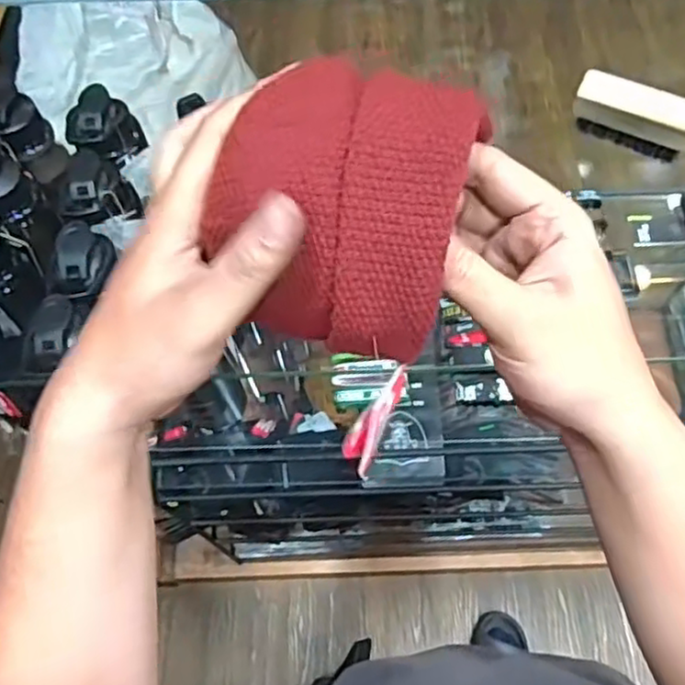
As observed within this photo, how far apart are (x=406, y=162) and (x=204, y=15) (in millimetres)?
1919

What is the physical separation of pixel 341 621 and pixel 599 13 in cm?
218.6

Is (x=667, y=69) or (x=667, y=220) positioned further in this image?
(x=667, y=69)

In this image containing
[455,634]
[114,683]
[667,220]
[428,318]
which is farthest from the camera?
[455,634]

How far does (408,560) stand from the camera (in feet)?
5.105

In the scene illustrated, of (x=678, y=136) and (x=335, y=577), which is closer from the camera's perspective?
(x=678, y=136)

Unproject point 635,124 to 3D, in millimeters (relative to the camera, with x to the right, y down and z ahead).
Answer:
(226, -168, 510)

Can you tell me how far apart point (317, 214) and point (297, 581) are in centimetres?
144.7

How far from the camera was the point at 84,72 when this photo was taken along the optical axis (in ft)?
5.522

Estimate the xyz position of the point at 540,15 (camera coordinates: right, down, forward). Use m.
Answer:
(0.687, -1.137, 2.301)

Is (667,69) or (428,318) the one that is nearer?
(428,318)

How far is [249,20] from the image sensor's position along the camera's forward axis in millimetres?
2331

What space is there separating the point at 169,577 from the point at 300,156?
1410mm

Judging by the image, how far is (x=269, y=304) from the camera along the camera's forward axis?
0.311 metres

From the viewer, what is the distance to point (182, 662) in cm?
155.7

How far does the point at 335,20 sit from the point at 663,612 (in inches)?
96.81

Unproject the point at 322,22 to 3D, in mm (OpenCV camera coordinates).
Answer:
(-70, -1150, 2408)

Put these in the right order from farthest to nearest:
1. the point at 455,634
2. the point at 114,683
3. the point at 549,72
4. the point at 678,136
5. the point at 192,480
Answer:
the point at 549,72
the point at 455,634
the point at 192,480
the point at 678,136
the point at 114,683

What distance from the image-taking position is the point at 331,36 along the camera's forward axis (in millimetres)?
2437

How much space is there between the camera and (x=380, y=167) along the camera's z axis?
0.891 ft

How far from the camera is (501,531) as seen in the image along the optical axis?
1.401 metres

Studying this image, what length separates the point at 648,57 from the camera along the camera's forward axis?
7.845 feet

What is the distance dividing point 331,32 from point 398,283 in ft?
7.922
